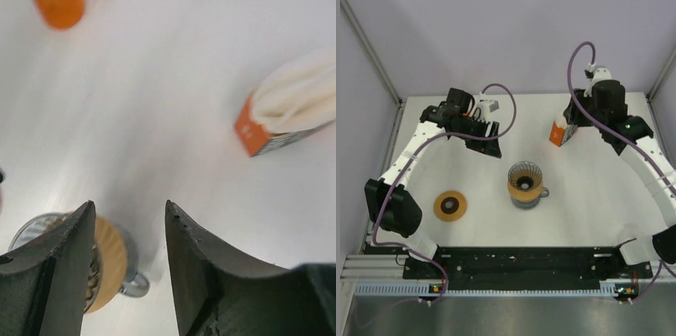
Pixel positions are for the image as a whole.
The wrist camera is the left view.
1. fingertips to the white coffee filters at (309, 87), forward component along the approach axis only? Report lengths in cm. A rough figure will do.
16 centimetres.
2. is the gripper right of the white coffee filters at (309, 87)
no
